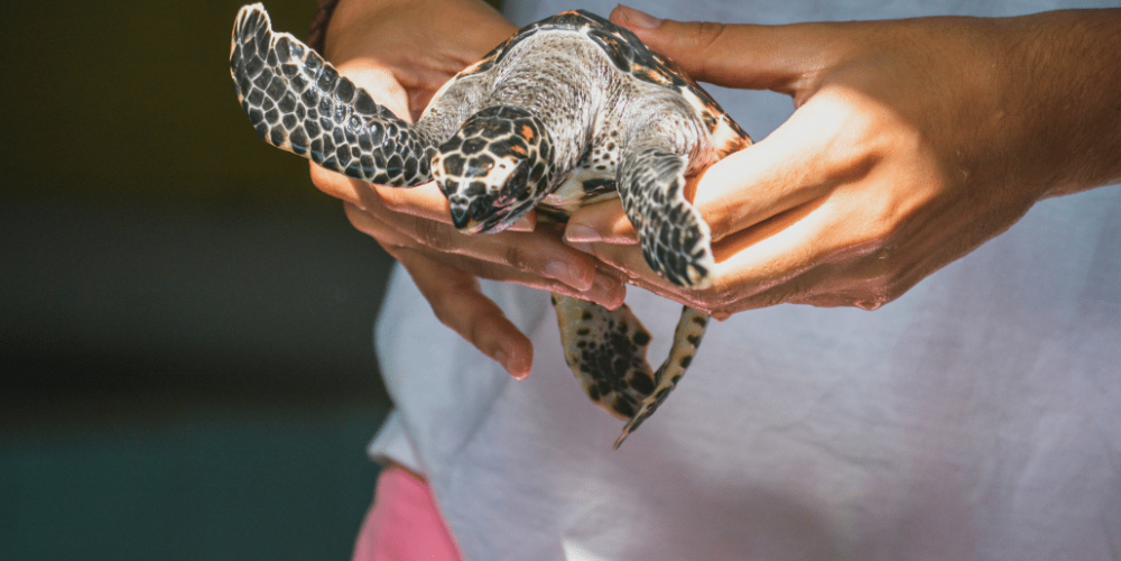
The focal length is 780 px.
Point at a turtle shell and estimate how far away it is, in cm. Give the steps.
Position in the image: (622, 60)
Edge pixels: (524, 28), (746, 134)
Size in the image = √((746 - 524)² + (134 - 28)²) = 246 px
Actual size ≈ 7.5 cm
Distance = focal length × actual size / size in the image = 780 × 7.5 / 246 = 23.8 cm
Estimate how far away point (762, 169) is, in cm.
18.4
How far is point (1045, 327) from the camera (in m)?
0.282
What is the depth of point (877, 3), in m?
0.276
